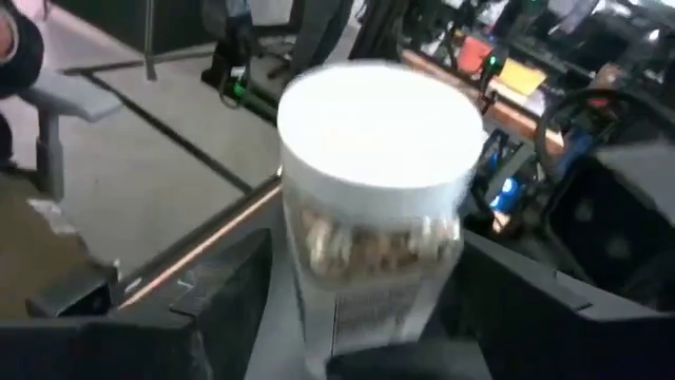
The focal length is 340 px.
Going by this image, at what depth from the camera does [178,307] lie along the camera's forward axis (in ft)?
0.199

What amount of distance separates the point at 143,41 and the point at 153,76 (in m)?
0.318

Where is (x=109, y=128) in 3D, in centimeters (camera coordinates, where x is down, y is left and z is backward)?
(-28.4, 105.9, -159.6)

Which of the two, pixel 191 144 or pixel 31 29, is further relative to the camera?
pixel 191 144

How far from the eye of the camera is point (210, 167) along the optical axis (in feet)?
5.420

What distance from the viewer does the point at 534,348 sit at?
69 mm

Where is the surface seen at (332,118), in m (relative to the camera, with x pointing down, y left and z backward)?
(-0.015, 0.001, -0.074)

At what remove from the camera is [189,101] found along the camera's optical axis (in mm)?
2011

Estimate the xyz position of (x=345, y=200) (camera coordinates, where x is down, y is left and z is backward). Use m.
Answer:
(0.002, -0.002, -0.068)

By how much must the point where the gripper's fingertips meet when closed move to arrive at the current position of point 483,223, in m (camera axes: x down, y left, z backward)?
(-0.001, -0.066, -0.069)

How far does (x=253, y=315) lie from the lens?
0.287 feet

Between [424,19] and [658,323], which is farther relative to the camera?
[424,19]

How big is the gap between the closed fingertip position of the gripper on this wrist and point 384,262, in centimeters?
3.4

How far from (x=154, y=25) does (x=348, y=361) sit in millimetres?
2581

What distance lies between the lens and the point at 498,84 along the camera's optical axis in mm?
1453

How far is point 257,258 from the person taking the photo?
89mm

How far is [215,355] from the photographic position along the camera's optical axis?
0.067 metres

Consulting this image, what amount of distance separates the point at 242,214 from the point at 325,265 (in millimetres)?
384

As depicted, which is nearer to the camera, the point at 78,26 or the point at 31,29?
the point at 31,29

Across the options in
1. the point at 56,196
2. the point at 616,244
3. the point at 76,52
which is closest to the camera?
the point at 616,244

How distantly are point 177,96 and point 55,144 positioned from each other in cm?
137.1

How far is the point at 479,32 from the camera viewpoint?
5.211 feet

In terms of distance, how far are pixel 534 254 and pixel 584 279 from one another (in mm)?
21

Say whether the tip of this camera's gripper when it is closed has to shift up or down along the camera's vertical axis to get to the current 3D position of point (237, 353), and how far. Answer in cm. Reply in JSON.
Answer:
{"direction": "down", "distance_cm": 1.9}

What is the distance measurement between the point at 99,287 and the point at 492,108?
1408 millimetres

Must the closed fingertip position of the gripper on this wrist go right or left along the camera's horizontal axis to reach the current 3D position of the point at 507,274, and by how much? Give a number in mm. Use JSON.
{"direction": "right", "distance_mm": 28}

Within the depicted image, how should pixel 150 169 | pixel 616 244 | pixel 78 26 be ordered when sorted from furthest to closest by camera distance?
pixel 78 26
pixel 150 169
pixel 616 244
